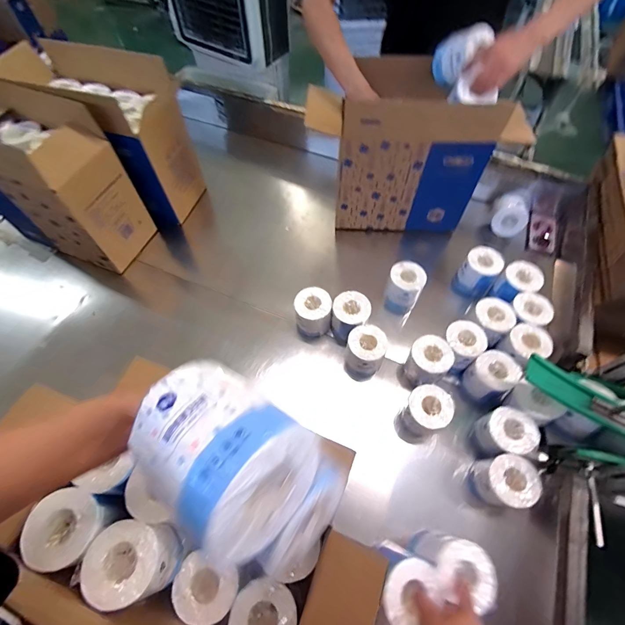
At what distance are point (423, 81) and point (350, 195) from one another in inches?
13.63

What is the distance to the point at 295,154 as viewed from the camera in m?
1.838

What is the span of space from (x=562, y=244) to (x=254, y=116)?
1.463 m

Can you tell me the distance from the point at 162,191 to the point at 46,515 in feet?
2.982

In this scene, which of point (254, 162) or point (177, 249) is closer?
point (177, 249)

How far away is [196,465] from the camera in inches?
8.04

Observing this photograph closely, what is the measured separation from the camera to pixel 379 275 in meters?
1.275

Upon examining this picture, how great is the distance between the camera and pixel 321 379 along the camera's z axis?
97.3 cm

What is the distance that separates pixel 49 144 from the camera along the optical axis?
90.2 centimetres

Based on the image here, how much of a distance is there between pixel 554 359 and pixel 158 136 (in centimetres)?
125.5

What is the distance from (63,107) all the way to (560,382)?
1.401m

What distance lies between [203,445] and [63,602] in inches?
16.17

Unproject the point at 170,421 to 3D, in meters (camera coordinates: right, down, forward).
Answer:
(-0.097, 0.074, 0.231)

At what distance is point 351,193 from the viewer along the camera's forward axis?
1.047m

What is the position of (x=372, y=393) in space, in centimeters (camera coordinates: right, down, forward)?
(17.0, 23.1, 97.3)

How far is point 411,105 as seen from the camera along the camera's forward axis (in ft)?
2.648

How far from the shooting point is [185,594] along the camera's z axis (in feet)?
1.703

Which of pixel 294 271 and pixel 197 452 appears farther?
pixel 294 271

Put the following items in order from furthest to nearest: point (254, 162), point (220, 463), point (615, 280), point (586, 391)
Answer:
point (254, 162) → point (615, 280) → point (586, 391) → point (220, 463)

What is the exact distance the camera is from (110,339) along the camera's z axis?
1113 millimetres

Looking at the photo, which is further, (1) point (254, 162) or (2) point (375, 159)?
(1) point (254, 162)

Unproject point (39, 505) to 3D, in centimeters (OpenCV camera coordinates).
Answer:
(-39.0, 27.5, 48.6)

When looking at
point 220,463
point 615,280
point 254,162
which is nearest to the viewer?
point 220,463
